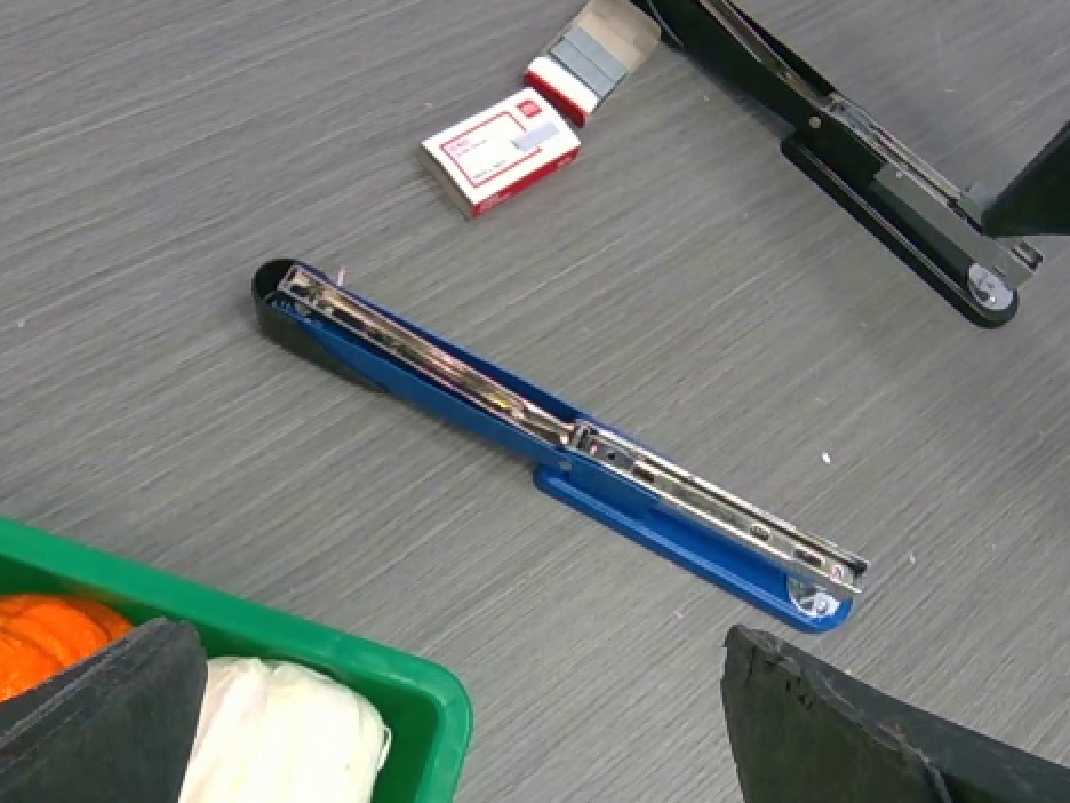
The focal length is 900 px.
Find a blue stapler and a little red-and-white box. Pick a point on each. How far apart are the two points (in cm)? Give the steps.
Blue stapler: pixel (744, 550), depth ~ 38.3 cm
Little red-and-white box: pixel (510, 145), depth ~ 41.7 cm
Difference in the image plane ~ 21.2 cm
Depth difference = 41.7 - 38.3 = 3.4 cm
Straight-line distance = sqrt(difference in the image plane**2 + depth difference**2) = sqrt(21.2**2 + 3.4**2) = 21.5 cm
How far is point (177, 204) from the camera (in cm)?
38.1
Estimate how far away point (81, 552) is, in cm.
27.4
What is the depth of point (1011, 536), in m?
0.442
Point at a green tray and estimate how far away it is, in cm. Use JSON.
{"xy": [3, 557], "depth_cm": 26.9}
